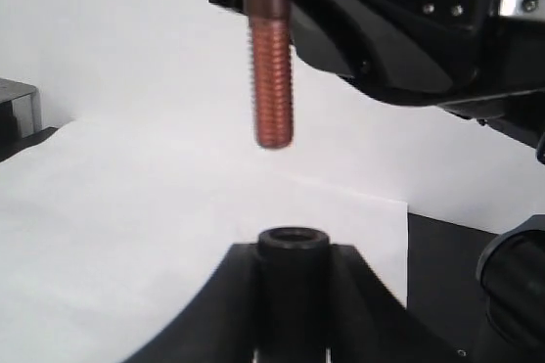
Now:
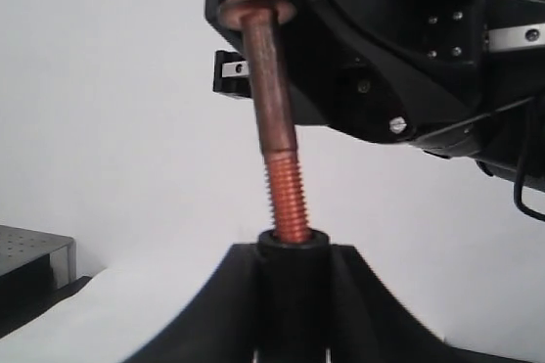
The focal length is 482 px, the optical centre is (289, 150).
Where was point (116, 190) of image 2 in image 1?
[82, 38]
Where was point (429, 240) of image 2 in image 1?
[407, 113]
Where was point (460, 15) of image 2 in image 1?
moved
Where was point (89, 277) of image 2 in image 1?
[56, 128]
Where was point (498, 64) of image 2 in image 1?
moved
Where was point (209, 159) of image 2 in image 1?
[184, 11]
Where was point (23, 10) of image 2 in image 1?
out of view
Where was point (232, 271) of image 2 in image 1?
on the gripper
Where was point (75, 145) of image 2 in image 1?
out of view
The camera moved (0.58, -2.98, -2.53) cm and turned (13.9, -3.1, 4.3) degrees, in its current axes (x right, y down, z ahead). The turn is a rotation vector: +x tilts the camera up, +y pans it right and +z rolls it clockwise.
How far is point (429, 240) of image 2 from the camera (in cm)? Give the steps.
Match in image 1: (407, 113)
Lens distortion: small
With the camera's turn undone = (407, 113) rotated by (-13.9, 3.1, -4.3) degrees = (438, 221)
Shift in y = 221 - 240 = -19 px
Pixels from centre = 221 - 150 = 71 px
Depth = (focal length · move down - pixels from centre · move ahead) / shift = (482 · (-2.98) - 71 · (-2.53)) / (-19) = (-1436.36 - (-179.63)) / (-19) = -1256.73 / (-19) = 66.1 cm
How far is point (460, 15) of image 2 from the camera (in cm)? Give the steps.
Match in image 1: it moved, so can't triangulate
Depth ≈ 16.1 cm
